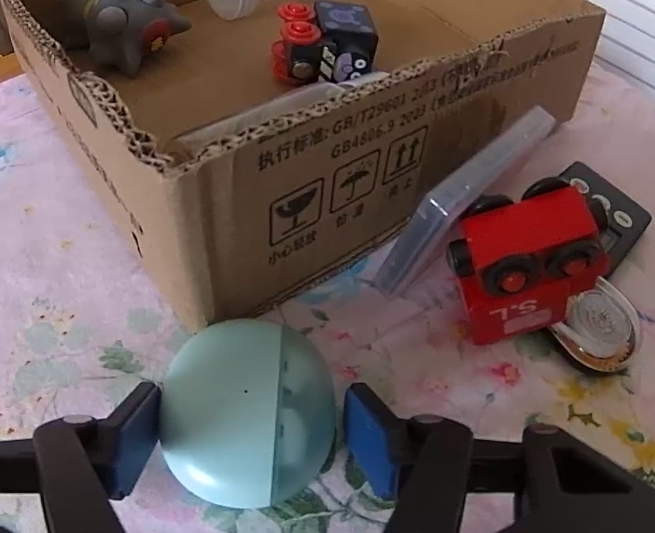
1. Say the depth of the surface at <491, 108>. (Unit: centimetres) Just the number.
20.4
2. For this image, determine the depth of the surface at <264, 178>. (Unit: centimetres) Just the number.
13.8
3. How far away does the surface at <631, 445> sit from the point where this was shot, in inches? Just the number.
6.4
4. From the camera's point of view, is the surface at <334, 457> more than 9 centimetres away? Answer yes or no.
Yes.
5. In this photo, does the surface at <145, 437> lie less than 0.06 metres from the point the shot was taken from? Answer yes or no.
No.
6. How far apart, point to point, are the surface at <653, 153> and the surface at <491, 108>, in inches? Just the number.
6.4
